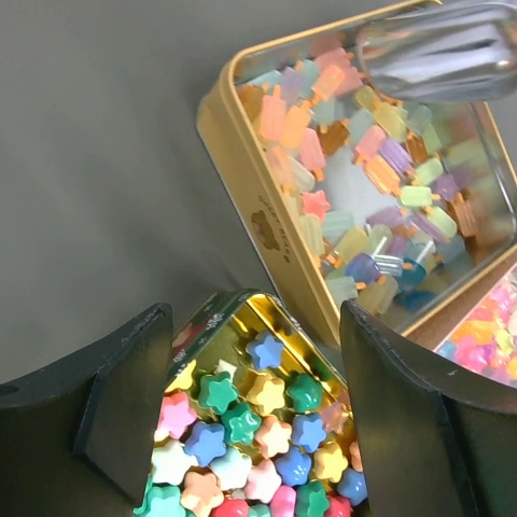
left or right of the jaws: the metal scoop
right
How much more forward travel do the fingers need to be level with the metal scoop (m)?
0.16
